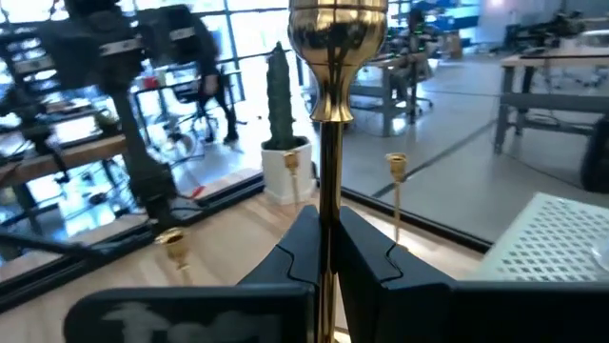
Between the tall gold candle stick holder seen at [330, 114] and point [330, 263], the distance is 46 millimeters.
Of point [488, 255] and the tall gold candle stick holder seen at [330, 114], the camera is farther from point [488, 255].
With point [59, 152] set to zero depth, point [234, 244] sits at -724 millimeters.
